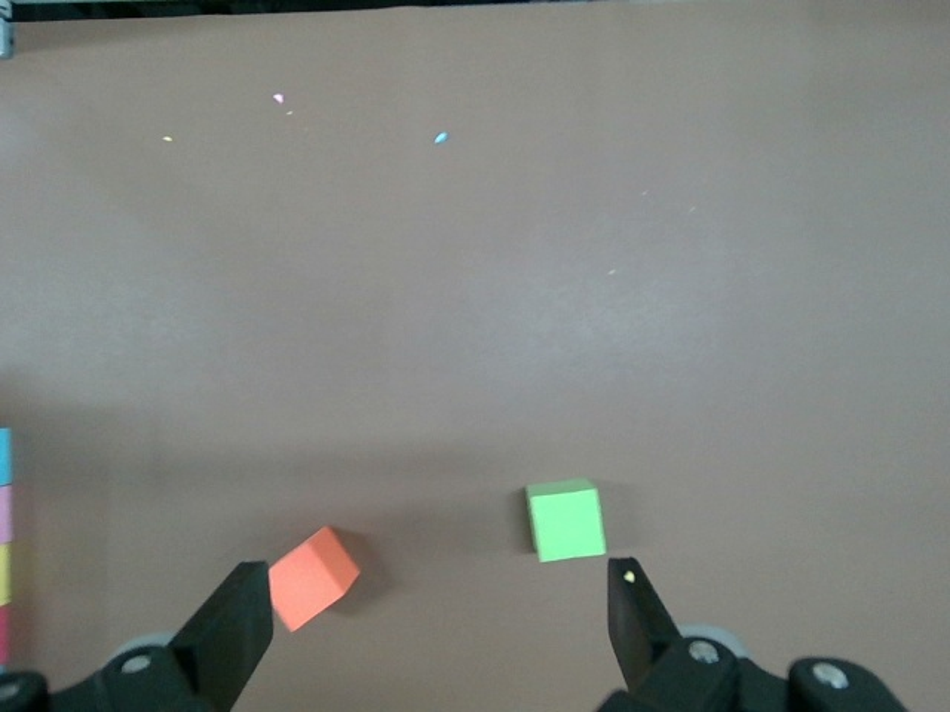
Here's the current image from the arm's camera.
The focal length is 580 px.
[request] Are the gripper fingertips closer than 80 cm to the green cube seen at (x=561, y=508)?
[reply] yes
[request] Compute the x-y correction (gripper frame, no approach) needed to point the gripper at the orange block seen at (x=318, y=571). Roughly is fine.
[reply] Move the gripper 13 cm left and 18 cm down.
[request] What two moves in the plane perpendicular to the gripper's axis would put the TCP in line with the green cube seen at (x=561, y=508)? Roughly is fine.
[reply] To line the gripper up with the green cube seen at (x=561, y=508) in its own frame, it should move 9 cm right and 12 cm down.
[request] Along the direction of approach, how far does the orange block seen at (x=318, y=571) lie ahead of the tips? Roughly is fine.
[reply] Looks like 34 cm.
